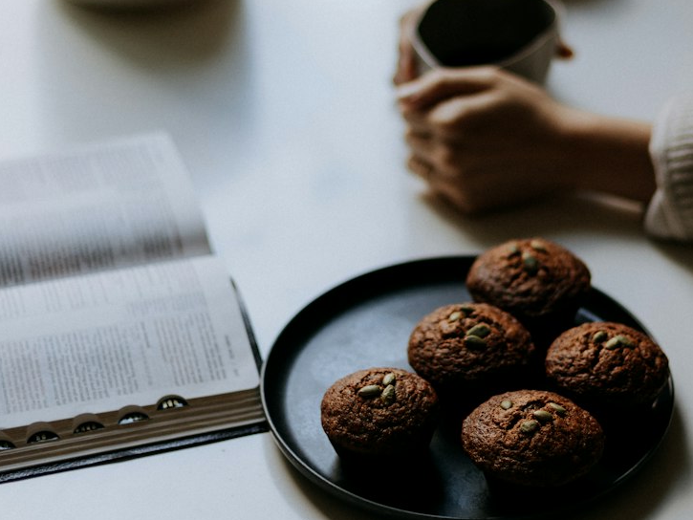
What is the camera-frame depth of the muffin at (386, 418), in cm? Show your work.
Edges: (320, 413), (437, 413)
Physical size parallel to the image plane ≈ 6.2 cm
Apparent size = 437 - 320 = 117 px
Focal length ≈ 1350 px
Depth = focal length * physical size / apparent size = 1350 * 6.2 / 117 = 71.5 cm
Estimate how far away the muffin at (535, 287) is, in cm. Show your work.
Edges: (479, 255), (574, 311)
Physical size parallel to the image plane ≈ 6.7 cm
Apparent size = sqrt((574 - 479)^2 + (311 - 255)^2) = 110 px
Depth = focal length * physical size / apparent size = 1350 * 6.7 / 110 = 82.2 cm
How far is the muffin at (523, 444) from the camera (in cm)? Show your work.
Edges: (461, 438), (604, 438)
Physical size parallel to the image plane ≈ 7.4 cm
Apparent size = 604 - 461 = 143 px
Depth = focal length * physical size / apparent size = 1350 * 7.4 / 143 = 69.9 cm
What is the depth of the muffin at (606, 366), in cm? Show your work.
Edges: (544, 366), (668, 366)
Physical size parallel to the image plane ≈ 6.9 cm
Apparent size = 668 - 544 = 124 px
Depth = focal length * physical size / apparent size = 1350 * 6.9 / 124 = 75.1 cm
